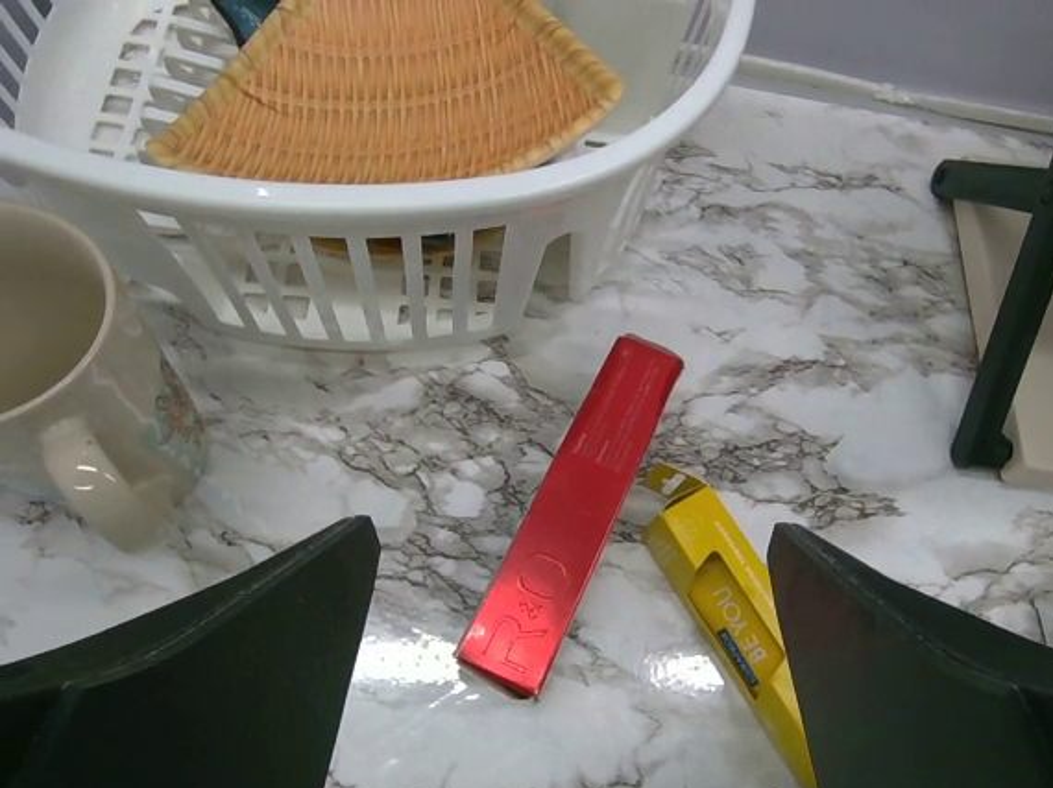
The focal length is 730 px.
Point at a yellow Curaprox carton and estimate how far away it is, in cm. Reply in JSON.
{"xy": [695, 539], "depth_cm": 36.0}
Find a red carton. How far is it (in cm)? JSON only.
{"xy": [510, 644], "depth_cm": 32.1}
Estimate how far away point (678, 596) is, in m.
0.386
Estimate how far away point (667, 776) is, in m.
0.354
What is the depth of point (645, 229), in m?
0.477
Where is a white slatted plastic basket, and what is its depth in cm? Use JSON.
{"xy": [96, 74], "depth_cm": 44.2}
